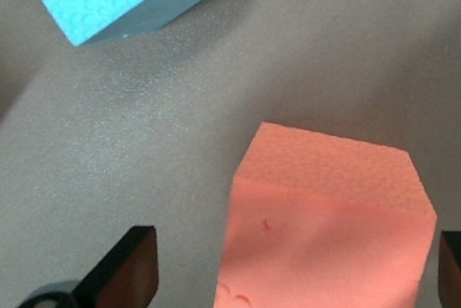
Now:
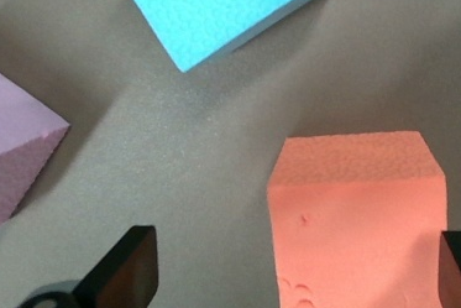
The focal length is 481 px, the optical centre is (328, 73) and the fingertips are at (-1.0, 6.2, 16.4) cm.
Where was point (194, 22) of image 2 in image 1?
out of view
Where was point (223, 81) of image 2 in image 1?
[151, 60]
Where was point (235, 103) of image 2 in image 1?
[166, 85]
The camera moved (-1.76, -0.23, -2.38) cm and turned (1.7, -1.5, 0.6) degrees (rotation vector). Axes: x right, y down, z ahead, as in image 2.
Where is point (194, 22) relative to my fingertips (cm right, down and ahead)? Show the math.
In image 1: out of view, so can't triangulate
Estimated depth ≈ 15.0 cm
Right of the camera = (x - centre x) × depth / focal length = (194 - 328) × 15.0 / 481 = -4.2 cm
Down from the camera = (y - centre y) × depth / focal length = (22 - 73) × 15.0 / 481 = -1.6 cm
From the fingertips = (right, down, depth) - fingertips = (-4.2, -1.6, 15.0) - (-1.0, 6.2, 16.4) = (-3.2, -7.8, -1.4) cm
Between the fingers? no
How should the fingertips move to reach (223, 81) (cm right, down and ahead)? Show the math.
In image 1: (151, 60)
Lens distortion: small
Corrected for the turn = (151, 60) rotated by (-1.7, 1.5, -0.6) degrees = (165, 76)
Disparity in x = 165 - 223 = -58 px
Pixels from centre = 165 - 328 = -163 px
Depth = (focal length × move right - pixels from centre × move ahead) / disparity = (481 × (-1.76) - (-163) × (-2.38)) / (-58) = (-846.56 - 387.94) / (-58) = -1234.5 / (-58) = 21.3 cm
Right of the camera = (x - centre x) × depth / focal length = (223 - 328) × 21.3 / 481 = -4.6 cm
Down from the camera = (y - centre y) × depth / focal length = (81 - 73) × 21.3 / 481 = 0.4 cm
From the fingertips = (right, down, depth) - fingertips = (-4.6, 0.4, 21.3) - (-1.0, 6.2, 16.4) = (-3.6, -5.8, 4.9) cm
Between the fingers? no
